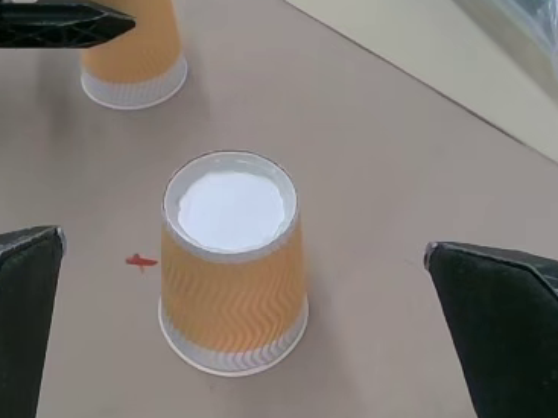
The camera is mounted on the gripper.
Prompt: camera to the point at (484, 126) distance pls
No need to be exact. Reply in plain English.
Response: The camera sees the point at (484, 126) at a depth of 40 cm.

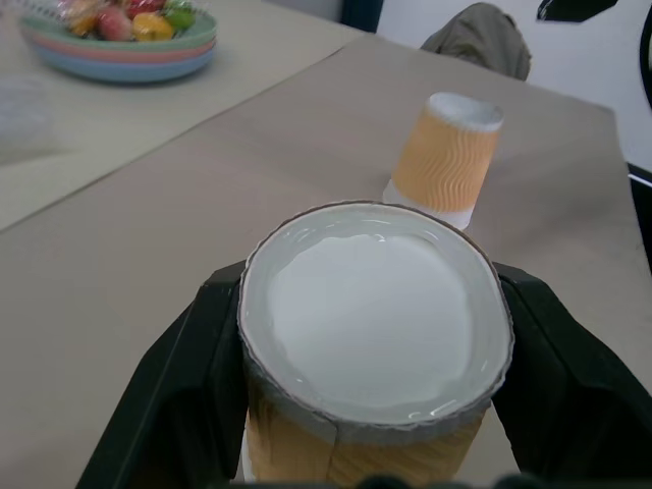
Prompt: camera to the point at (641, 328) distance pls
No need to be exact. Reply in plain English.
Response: The camera sees the point at (641, 328) at a depth of 26 cm.

